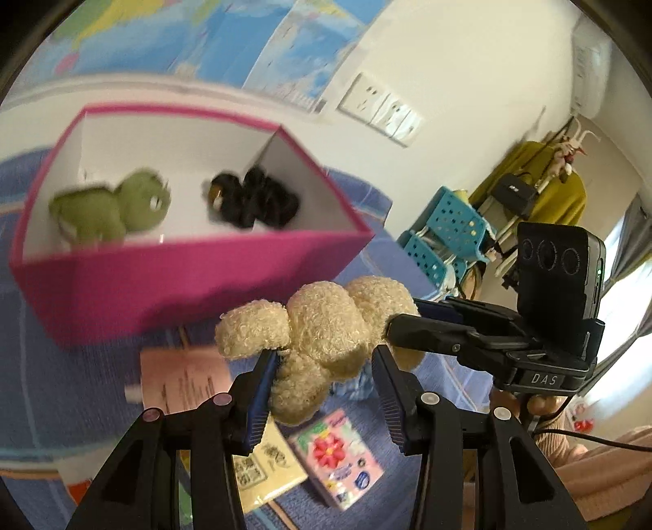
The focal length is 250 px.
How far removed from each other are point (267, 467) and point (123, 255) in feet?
0.500

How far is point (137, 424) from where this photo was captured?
5.4 cm

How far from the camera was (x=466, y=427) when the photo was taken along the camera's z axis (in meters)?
0.062

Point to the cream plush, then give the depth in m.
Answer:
(322, 330), 0.112 m

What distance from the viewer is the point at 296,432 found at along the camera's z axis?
17.7cm

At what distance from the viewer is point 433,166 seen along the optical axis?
2.136 feet

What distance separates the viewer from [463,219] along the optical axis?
0.746 metres

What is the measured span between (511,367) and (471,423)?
0.199 ft

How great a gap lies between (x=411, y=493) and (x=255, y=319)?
237mm

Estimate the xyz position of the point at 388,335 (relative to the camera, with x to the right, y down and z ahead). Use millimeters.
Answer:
(32, 26, 126)

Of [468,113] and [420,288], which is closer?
[420,288]

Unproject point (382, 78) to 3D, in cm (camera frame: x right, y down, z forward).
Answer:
(10.4, -38.3, 33.8)

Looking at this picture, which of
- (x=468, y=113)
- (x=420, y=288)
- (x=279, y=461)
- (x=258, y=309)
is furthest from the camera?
(x=468, y=113)

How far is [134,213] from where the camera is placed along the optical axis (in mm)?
171

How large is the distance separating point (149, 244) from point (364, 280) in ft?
0.393

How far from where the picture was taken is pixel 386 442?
209 mm

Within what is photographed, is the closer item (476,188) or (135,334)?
(135,334)

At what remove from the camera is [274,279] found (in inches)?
8.26
